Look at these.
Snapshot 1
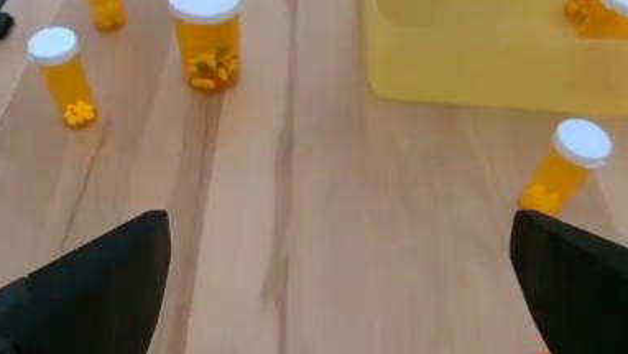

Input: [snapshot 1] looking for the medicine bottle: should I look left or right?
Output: left
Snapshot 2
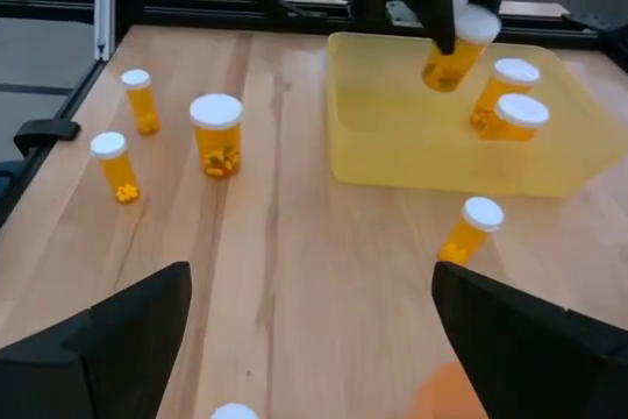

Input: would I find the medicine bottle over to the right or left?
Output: left
